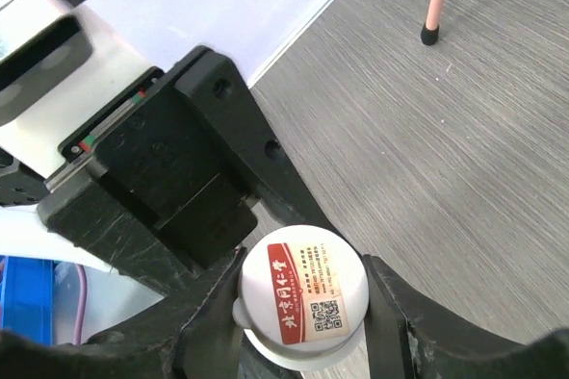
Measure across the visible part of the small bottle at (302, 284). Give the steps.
True size: about 4.5 cm
Opposite edges: (293, 370), (309, 226)
Apparent size = sqrt((309 - 293)^2 + (370 - 226)^2) = 145 px
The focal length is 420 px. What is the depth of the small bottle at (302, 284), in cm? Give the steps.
Distance from the camera = focal length * true size / apparent size = 420 * 4.5 / 145 = 13.0 cm
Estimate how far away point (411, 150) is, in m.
0.457
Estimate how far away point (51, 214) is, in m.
0.137
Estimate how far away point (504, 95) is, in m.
0.416
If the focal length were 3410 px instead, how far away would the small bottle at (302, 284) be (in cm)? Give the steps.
Distance from the camera = focal length * true size / apparent size = 3410 * 4.5 / 145 = 105.8 cm
